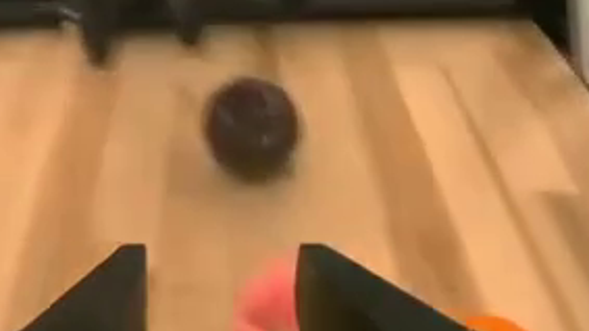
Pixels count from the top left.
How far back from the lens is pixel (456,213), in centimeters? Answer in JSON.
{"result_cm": 45.2}

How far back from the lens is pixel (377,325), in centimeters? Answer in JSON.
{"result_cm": 7.9}

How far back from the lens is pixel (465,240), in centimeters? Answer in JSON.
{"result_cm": 43.3}

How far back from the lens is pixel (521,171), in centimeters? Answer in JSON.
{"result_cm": 49.1}

